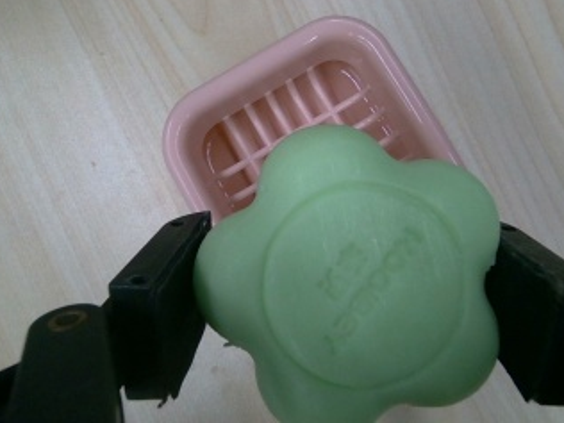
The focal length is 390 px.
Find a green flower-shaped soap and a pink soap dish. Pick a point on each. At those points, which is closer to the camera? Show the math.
Green flower-shaped soap: pixel (348, 281), depth ~ 6.9 cm
Pink soap dish: pixel (188, 136), depth ~ 12.9 cm
Compare the depths: 6.9 < 12.9
Answer: green flower-shaped soap
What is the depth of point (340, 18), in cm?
12.7
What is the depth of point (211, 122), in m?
0.134
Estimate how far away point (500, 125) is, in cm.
15.6
